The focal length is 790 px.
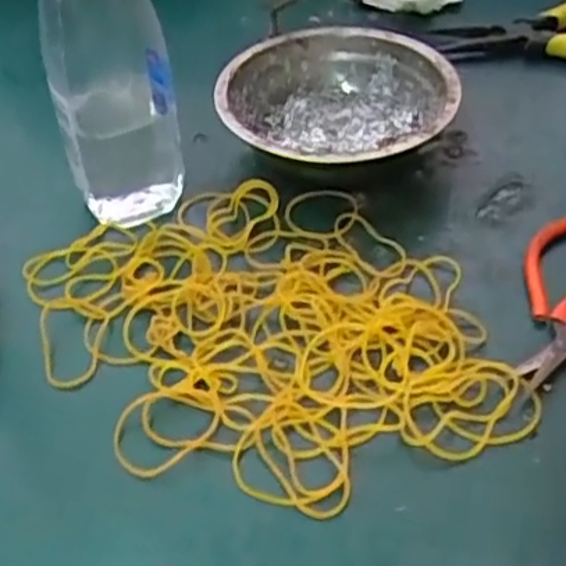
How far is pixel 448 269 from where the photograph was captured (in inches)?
14.81

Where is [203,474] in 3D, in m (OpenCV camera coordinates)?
(-0.031, 0.073, 0.308)

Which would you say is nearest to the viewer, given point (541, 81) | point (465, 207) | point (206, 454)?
point (206, 454)

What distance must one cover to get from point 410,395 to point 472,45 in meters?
0.244

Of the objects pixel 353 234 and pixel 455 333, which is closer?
pixel 455 333

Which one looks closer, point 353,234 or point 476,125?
point 353,234

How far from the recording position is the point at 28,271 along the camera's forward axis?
1.252 ft

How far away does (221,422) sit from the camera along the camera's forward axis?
1.057ft

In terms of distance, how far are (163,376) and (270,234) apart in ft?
0.320

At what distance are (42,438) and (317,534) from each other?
120mm

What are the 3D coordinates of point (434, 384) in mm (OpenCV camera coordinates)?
(61, 41, 325)

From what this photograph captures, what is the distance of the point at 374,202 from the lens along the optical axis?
403 millimetres

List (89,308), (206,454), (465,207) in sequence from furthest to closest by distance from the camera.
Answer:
1. (465,207)
2. (89,308)
3. (206,454)

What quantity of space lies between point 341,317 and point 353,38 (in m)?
0.179

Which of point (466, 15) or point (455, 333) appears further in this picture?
point (466, 15)

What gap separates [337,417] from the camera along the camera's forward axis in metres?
0.322

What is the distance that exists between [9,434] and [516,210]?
0.258 m

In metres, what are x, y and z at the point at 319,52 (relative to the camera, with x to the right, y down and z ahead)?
(0.021, -0.133, 0.449)

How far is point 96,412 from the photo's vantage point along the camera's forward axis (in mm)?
331

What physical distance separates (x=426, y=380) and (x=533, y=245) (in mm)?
94

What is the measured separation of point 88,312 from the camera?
1.191ft

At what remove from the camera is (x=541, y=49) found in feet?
1.511

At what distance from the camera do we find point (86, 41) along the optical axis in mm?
344
